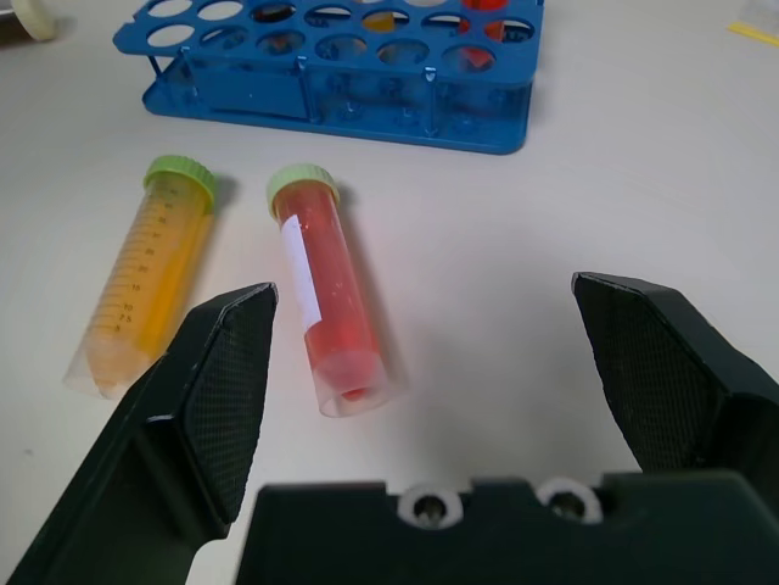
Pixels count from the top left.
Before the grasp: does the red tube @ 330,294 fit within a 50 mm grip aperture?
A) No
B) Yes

B

